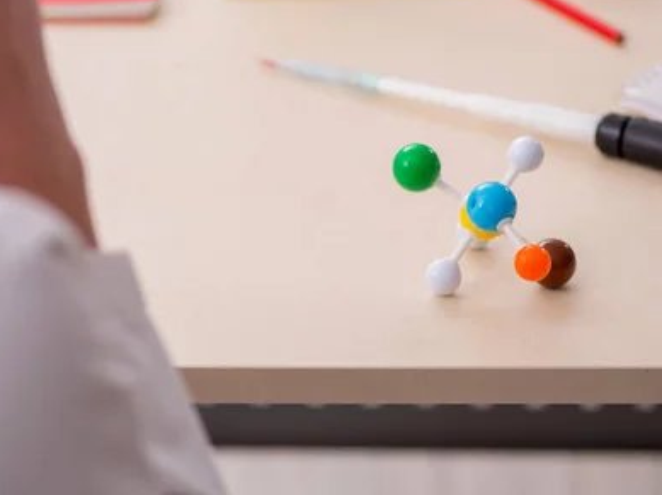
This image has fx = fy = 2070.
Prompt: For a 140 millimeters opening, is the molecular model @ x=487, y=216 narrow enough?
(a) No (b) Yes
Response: b

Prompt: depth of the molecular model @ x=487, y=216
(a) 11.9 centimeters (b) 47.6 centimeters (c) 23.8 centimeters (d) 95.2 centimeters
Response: d

